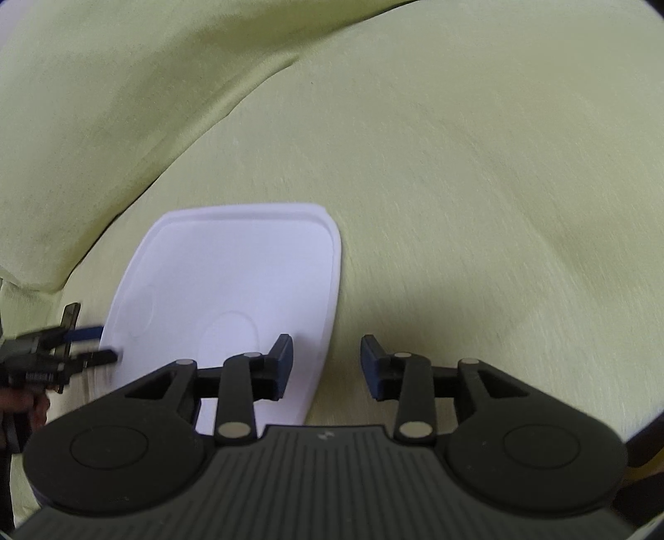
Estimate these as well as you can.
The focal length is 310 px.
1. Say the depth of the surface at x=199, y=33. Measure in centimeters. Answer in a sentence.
Its depth is about 28.1 cm.
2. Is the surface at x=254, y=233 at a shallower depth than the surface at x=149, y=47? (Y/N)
Y.
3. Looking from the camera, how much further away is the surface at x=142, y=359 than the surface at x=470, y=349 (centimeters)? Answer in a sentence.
The surface at x=142, y=359 is farther by 7.6 cm.
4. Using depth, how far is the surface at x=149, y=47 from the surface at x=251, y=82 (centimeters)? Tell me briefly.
15.7 cm
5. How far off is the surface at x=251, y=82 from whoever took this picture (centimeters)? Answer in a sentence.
It's about 37.3 cm away.
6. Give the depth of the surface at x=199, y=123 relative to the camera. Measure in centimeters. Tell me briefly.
Around 39.3 cm.
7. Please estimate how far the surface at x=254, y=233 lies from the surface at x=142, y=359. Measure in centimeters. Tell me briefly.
Approximately 13.8 cm.
